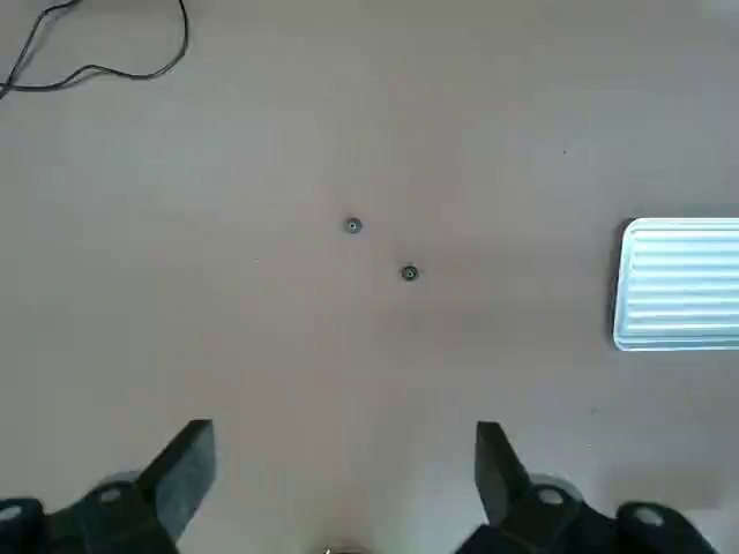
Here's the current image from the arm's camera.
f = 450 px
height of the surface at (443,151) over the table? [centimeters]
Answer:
roughly 0.0 cm
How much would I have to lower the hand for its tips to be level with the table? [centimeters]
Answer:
roughly 48.3 cm
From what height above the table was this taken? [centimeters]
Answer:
roughly 62.8 cm
